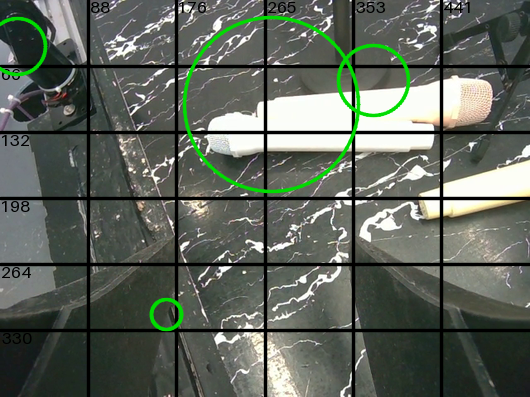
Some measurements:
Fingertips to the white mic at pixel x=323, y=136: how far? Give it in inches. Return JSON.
{"result_in": 8.5}
